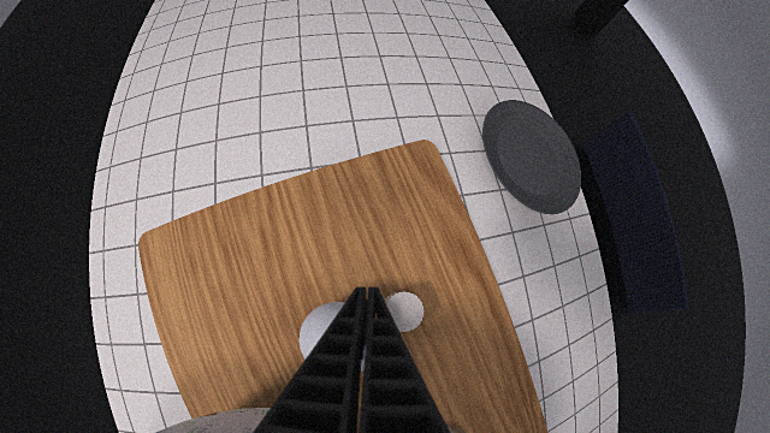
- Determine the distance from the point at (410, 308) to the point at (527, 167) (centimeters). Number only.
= 21.1
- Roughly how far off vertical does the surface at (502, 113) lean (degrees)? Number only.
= 59
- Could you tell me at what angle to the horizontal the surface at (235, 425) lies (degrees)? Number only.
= 84
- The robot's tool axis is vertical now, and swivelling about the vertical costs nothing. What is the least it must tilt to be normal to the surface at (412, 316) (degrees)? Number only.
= 0
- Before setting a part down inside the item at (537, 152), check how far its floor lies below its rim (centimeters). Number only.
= 1.4
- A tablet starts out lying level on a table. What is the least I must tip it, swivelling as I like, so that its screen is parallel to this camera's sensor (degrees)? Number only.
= 19
